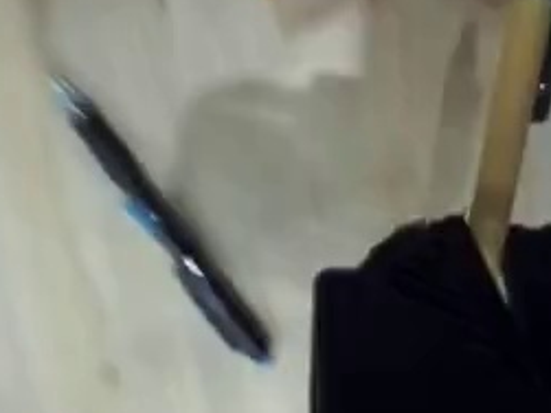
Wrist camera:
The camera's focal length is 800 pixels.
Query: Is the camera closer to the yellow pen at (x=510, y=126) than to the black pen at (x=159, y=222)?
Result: yep
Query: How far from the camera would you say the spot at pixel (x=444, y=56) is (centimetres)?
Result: roughly 30.6 centimetres
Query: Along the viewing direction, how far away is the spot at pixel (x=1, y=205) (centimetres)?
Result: roughly 34.8 centimetres
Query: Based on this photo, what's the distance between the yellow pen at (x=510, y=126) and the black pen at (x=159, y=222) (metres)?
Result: roughly 0.182 metres
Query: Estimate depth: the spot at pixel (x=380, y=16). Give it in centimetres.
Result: roughly 30.4 centimetres
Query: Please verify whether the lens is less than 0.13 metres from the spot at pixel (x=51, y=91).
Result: nope
